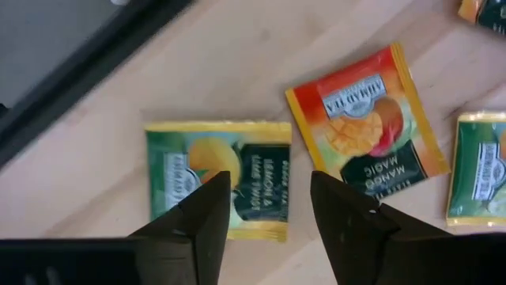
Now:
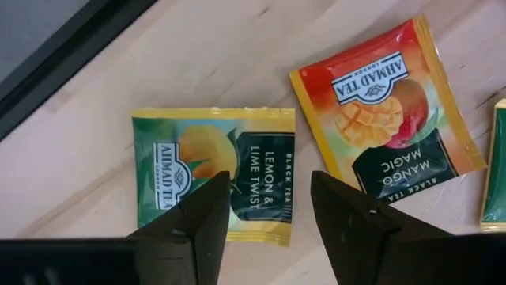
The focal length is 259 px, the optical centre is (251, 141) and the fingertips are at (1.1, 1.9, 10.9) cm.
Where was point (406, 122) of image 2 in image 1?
[385, 134]
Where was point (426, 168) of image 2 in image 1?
[402, 172]
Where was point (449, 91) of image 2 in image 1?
[420, 107]
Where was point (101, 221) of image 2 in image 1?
[118, 223]
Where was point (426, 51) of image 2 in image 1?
[401, 73]
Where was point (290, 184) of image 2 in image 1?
[287, 188]
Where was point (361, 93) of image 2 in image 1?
[347, 109]
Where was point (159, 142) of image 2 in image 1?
[169, 153]
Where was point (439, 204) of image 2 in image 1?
[412, 203]
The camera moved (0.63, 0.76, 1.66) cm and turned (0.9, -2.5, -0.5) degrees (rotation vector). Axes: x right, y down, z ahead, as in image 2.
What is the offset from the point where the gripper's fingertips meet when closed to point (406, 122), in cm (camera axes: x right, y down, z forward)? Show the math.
Match in image 1: (385, 134)
Lens distortion: small
Without the rotation = (385, 134) rotated by (-0.9, 2.5, 0.5) degrees = (400, 139)
Disparity in y = 139 - 122 = 17 px
Pixels from centre = 139 - 141 = -2 px
Depth = (focal length * move down - pixels from centre * move ahead) / disparity = (259 * 0.76 - (-2) * 1.66) / 17 = (196.84 - (-3.32)) / 17 = 200.16 / 17 = 11.8 cm
Right of the camera = (x - centre x) * depth / focal length = (406 - 251) * 11.8 / 259 = 7.1 cm
Down from the camera = (y - centre y) * depth / focal length = (122 - 141) * 11.8 / 259 = -0.9 cm
Offset = (right, down, depth) - fingertips = (7.1, -0.9, 11.8) - (1.1, 1.9, 10.9) = (6.0, -2.8, 0.9) cm
Between the fingers? no
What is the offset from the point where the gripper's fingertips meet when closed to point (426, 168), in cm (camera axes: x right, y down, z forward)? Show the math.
Match in image 1: (402, 172)
Lens distortion: small, but there's too little parallax to triangulate reliably
Estimated depth: about 11.9 cm
Right of the camera = (x - centre x) * depth / focal length = (426 - 251) * 11.9 / 259 = 8.0 cm
Down from the camera = (y - centre y) * depth / focal length = (168 - 141) * 11.9 / 259 = 1.2 cm
Offset = (right, down, depth) - fingertips = (8.0, 1.2, 11.9) - (1.1, 1.9, 10.9) = (6.9, -0.7, 1.0) cm
Between the fingers? no
